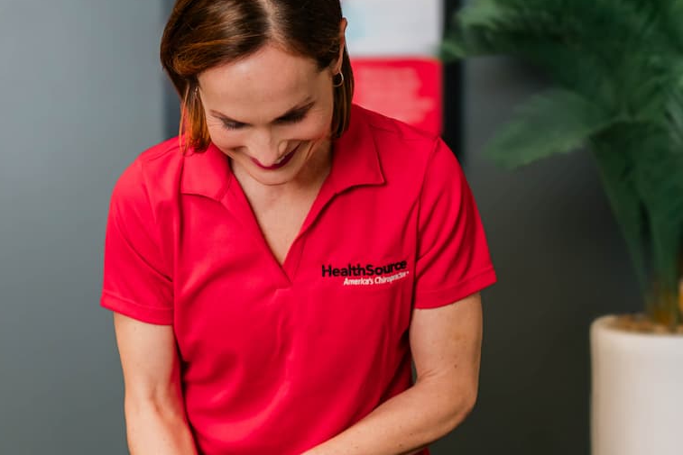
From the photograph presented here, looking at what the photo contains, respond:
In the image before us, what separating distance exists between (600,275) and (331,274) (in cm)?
140

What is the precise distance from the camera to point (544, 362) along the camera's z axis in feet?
9.44

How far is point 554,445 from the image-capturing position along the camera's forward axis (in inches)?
114

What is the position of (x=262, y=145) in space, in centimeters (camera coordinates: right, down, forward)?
(-9, -10, 144)

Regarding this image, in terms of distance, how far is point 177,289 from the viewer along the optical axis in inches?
64.9

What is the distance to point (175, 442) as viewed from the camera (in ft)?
5.49

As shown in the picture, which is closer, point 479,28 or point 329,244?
point 329,244

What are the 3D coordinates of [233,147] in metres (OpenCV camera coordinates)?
(-0.13, -0.10, 1.47)

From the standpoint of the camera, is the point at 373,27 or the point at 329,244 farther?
the point at 373,27

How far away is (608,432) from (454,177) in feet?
3.36

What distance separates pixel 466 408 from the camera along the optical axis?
66.7 inches

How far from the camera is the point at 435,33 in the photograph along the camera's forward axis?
2.77 m

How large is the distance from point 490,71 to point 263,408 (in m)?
1.35

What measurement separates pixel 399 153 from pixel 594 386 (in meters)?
1.09

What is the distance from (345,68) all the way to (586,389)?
155 centimetres

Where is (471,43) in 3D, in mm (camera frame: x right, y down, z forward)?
(266, -376, 2533)

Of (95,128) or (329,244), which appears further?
(95,128)

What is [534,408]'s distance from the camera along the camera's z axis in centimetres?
289

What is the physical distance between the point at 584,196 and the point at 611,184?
1.08 ft

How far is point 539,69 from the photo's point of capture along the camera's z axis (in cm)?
282

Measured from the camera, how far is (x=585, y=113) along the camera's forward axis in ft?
8.00
